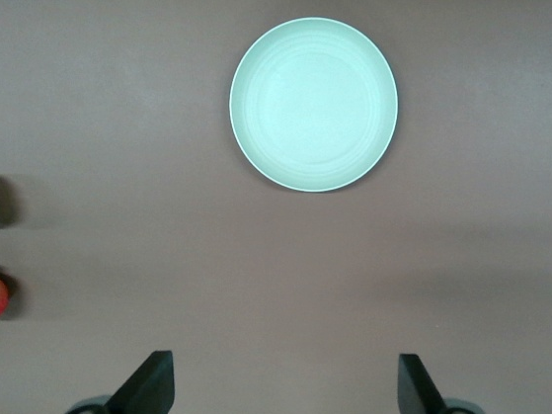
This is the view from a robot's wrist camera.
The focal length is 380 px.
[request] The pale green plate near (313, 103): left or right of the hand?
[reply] right
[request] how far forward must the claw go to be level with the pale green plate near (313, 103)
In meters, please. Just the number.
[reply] 0.390
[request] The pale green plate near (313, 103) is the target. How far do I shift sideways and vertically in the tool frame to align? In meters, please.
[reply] 0.013 to the right, 0.182 up
